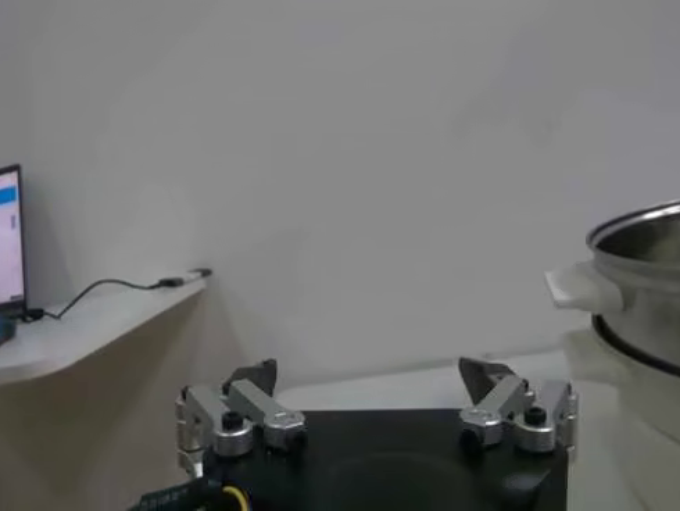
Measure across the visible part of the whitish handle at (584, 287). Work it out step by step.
Physical size ≈ 5.0 cm
Opposite edges: (548, 287), (618, 287)
Size in pixels = 618 - 548 = 70 px
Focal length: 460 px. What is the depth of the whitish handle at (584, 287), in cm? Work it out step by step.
Distance from the camera = focal length × physical size / size in pixels = 460 × 5.0 / 70 = 32.9 cm
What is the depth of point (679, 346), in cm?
28.9
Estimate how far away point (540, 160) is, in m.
0.65
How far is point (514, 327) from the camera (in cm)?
70.8
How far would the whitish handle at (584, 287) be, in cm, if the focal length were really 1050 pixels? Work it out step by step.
Distance from the camera = focal length × physical size / size in pixels = 1050 × 5.0 / 70 = 75.0 cm
